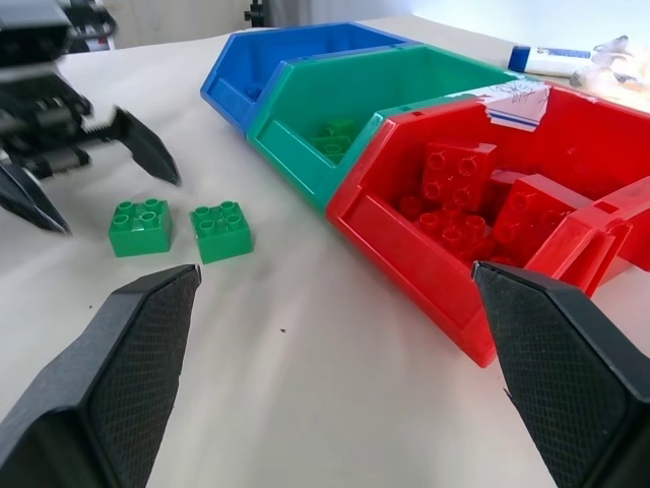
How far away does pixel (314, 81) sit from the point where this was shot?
30.5 cm.
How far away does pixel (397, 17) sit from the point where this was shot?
85.1 cm.
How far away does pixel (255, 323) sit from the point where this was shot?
21.1 cm.
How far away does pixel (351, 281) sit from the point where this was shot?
23.6 cm.
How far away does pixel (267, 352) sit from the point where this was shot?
19.9 cm.
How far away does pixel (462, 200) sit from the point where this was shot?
21.3 cm.
